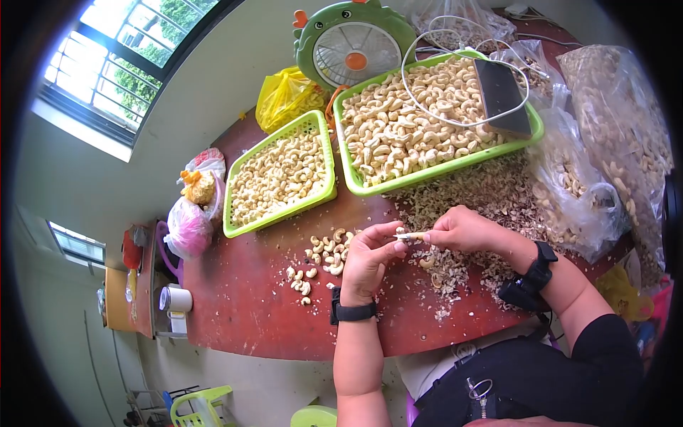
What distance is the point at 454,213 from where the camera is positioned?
270mm

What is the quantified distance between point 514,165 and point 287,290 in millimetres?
508

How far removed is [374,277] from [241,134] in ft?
2.630

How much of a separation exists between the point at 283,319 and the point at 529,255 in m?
0.479

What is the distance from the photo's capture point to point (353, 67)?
0.370 metres

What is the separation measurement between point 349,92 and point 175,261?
5.651 ft

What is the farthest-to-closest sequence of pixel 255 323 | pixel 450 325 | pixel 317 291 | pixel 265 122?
1. pixel 265 122
2. pixel 255 323
3. pixel 317 291
4. pixel 450 325

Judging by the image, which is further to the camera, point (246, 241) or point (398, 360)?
point (246, 241)

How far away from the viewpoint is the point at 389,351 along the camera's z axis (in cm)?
33.0

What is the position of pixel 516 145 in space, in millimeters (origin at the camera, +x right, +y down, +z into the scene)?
(242, -113, 228)

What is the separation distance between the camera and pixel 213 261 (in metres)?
0.635

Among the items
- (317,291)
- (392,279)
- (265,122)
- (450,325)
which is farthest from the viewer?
(265,122)

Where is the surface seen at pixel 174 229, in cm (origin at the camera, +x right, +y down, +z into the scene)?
(-53.7, 1.5, 52.3)

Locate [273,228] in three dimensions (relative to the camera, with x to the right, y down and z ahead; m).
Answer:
(-0.186, 0.010, 0.530)

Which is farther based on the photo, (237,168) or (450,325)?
(237,168)

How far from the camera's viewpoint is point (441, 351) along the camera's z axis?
14.09 inches

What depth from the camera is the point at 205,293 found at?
24.64 inches

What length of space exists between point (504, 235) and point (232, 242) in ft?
2.188

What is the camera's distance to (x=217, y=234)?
0.653m

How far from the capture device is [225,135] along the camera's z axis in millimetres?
840

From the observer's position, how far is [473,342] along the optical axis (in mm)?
316

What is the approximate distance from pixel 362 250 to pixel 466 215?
154 mm

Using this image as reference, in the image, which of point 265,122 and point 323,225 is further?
point 265,122
